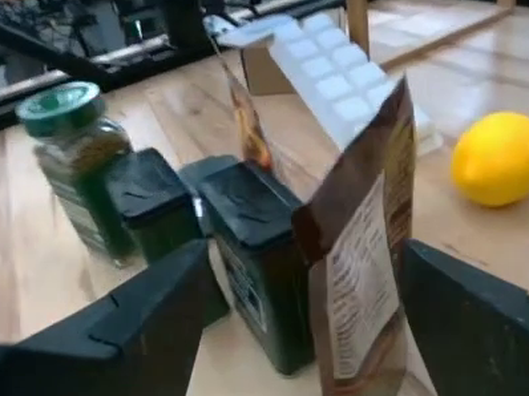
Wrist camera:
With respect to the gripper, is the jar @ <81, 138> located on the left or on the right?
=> Left for the jar @ <81, 138>.
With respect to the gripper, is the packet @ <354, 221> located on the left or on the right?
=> Right for the packet @ <354, 221>.
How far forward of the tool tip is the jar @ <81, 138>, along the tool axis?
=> Around 13.0 centimeters forward.
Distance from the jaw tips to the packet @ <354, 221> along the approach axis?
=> Something like 1.0 centimeters.
